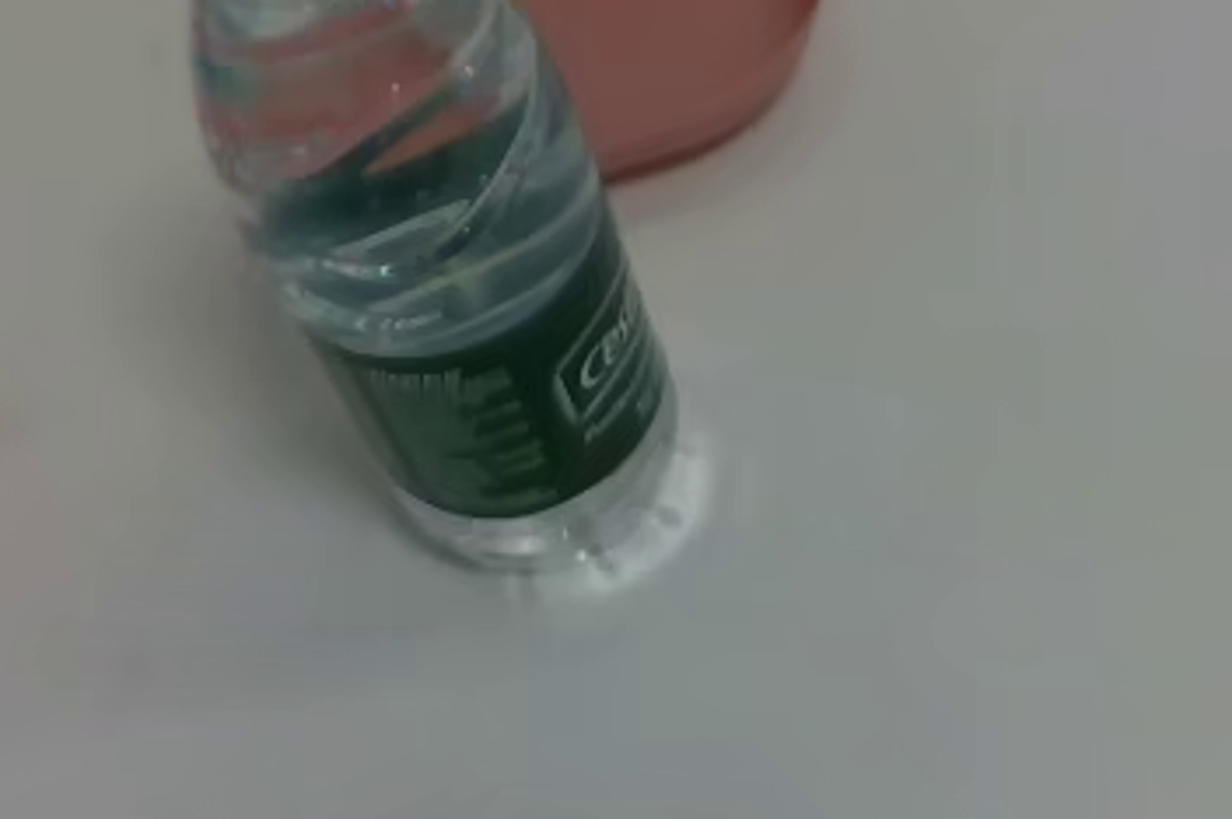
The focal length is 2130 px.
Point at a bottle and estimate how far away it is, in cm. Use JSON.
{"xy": [390, 127], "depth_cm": 29.6}
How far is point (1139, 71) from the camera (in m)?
0.43
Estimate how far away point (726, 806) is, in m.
0.35
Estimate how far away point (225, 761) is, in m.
0.37
